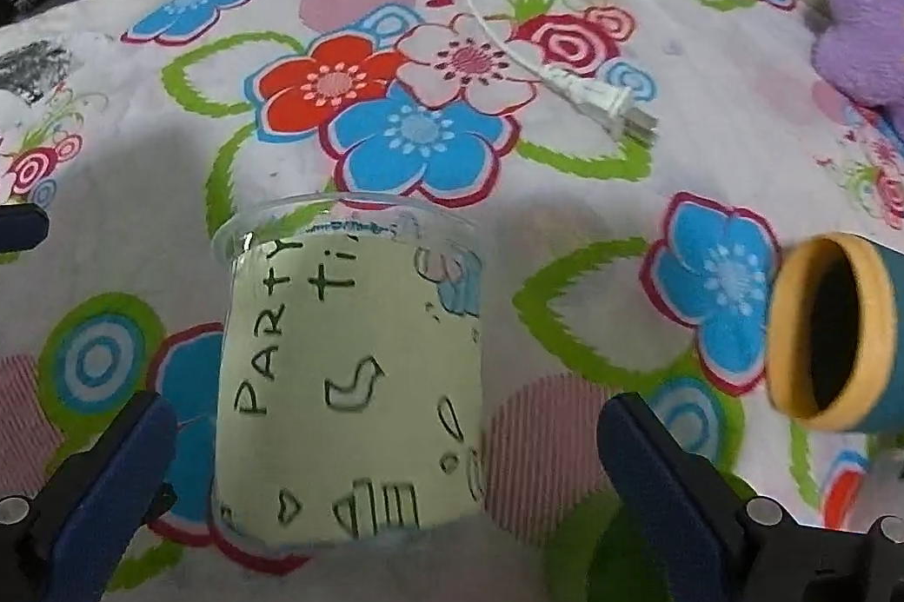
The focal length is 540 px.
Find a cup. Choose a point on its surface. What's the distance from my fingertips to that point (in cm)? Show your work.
Where the fingertips would meet: at (391, 396), depth: about 12.9 cm
Cup: at (348, 390), depth: about 9.9 cm
Forward = object depth - fingertip depth = 9.9 - 12.9 = -3.0 cm
Right of the fingertips: about -0.8 cm
Down from the fingertips: about -1.0 cm
Straight-line distance = sqrt(forward^2 + right^2 + down^2) = sqrt((-3.0)^2 + (-0.8)^2 + (-1.0)^2) = 3.3 cm
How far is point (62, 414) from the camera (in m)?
0.161
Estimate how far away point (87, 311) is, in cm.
18.1
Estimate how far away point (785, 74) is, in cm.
23.7
